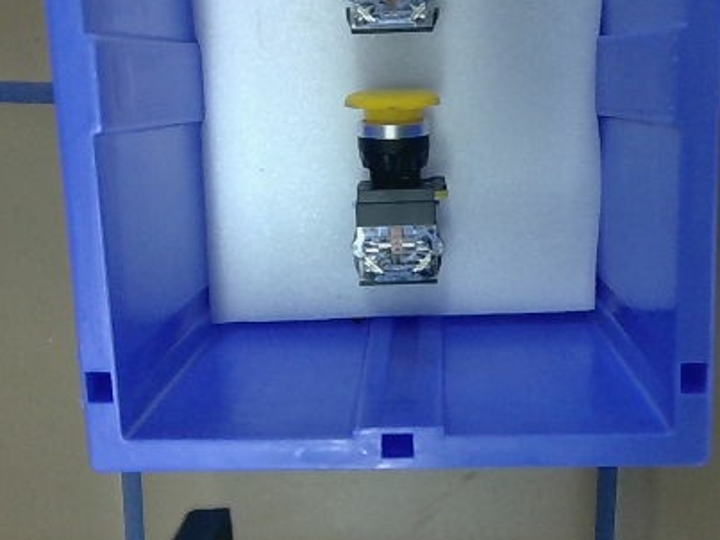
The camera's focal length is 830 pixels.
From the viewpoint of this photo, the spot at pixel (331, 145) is 35.8 cm away.
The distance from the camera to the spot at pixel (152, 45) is 30.0 cm.
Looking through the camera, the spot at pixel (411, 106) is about 32.7 cm away.
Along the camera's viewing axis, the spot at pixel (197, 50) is 35.0 cm out.
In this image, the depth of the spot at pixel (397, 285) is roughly 37.0 cm.
